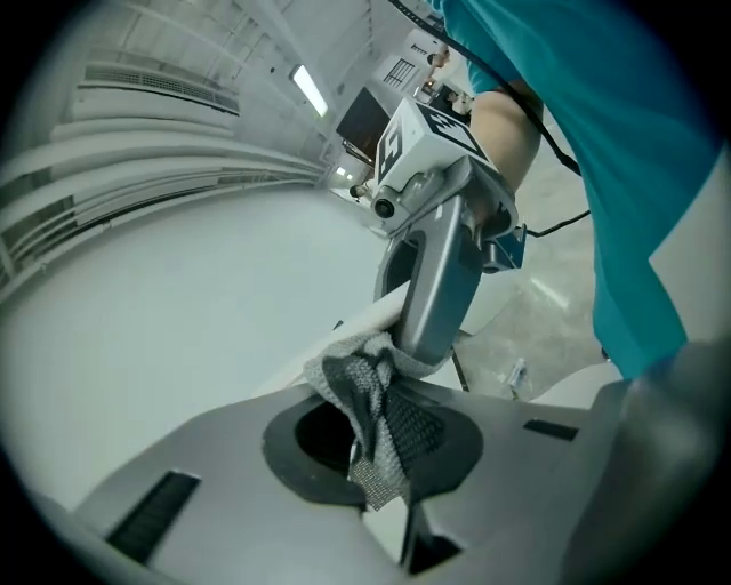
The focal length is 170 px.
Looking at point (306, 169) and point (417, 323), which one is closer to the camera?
point (417, 323)

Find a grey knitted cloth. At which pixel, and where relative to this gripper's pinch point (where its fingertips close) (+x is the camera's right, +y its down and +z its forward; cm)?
[372, 415], offset (-0.5, -0.1, -4.8)

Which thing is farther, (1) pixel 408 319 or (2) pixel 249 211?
(2) pixel 249 211

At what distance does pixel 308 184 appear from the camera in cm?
361.3

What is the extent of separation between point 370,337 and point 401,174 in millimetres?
129

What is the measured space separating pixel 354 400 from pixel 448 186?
141mm

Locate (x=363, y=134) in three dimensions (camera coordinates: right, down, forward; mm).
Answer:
(-45, -3619, 3227)

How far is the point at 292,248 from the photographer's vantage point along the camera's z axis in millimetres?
1273

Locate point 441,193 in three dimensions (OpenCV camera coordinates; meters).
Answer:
(0.056, -0.070, 0.112)

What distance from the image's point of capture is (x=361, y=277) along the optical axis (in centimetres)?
149.7

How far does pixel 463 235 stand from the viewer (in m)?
0.101

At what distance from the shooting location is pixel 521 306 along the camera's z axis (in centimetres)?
96.6

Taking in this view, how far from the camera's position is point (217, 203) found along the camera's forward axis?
1.153 meters

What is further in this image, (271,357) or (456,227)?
(271,357)

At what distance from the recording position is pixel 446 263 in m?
0.100

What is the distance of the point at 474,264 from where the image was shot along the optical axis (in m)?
0.102

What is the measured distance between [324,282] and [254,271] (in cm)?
45.6

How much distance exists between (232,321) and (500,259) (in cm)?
84.4
